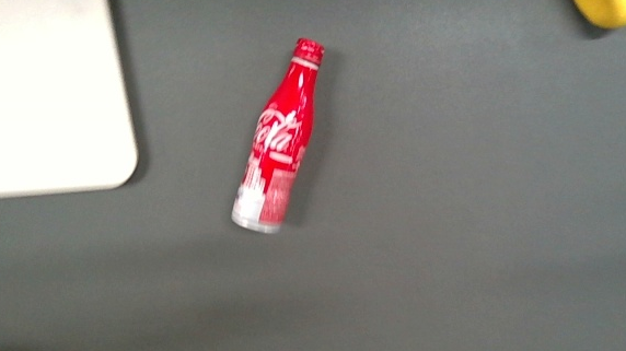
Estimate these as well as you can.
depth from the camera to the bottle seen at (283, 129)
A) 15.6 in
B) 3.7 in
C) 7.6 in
A
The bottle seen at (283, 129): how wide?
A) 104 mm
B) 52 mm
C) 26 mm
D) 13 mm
B
